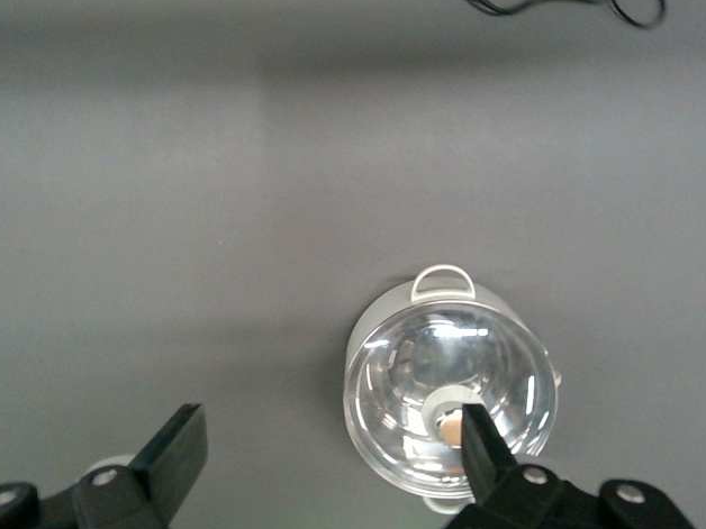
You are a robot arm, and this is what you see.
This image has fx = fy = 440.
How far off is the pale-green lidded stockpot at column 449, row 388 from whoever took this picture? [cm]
about 45.7 cm
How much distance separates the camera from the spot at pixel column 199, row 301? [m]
about 0.621 m
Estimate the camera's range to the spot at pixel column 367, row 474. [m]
about 0.655 m
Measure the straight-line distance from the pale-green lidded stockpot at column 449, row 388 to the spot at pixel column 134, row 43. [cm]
about 58.6 cm
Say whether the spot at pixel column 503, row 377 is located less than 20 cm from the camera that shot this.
no
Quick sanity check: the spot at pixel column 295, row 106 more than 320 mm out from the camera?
yes
